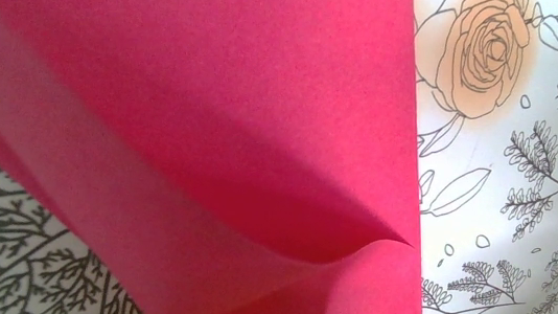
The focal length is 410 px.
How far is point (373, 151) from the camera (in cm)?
8.0
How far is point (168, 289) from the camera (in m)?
0.07
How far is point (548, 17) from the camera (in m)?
0.09
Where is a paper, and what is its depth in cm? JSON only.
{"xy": [208, 117], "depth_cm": 6.2}
